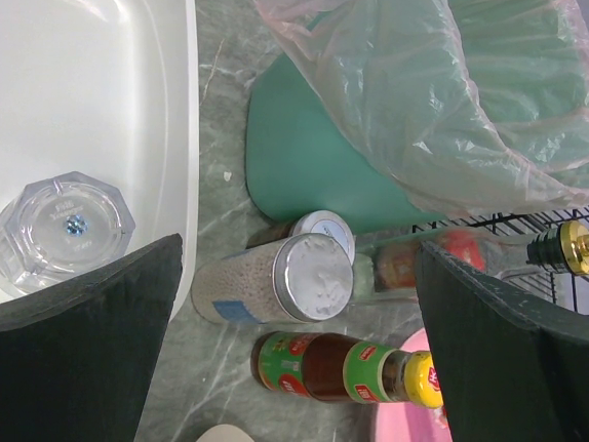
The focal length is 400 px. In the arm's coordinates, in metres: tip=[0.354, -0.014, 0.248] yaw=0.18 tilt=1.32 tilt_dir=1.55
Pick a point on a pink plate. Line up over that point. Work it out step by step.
Pink plate: at (401, 422)
Spot straight below the gripper: (127, 300)
Gap right in the picture ≈ 0.294 m
Gap up in the picture ≈ -0.106 m
Picture right, in the arm's axes = (cos(yaw), sin(yaw)) = (cos(0.18), sin(0.18)) = (0.984, 0.179)
Picture up, in the arm's axes = (-sin(yaw), cos(yaw)) = (-0.179, 0.984)
Move = gap right × picture right + gap up × picture up = 0.294 × (0.984, 0.179) + (-0.106) × (-0.179, 0.984) = (0.308, -0.052) m
Goal = tip + move = (0.354, -0.014) + (0.308, -0.052) = (0.662, -0.066) m
Length of the move = √(0.308² + (-0.052)²) = 0.312 m
Lined up to begin with (within 0.02 m)? 0.312 ≥ 0.02, so no
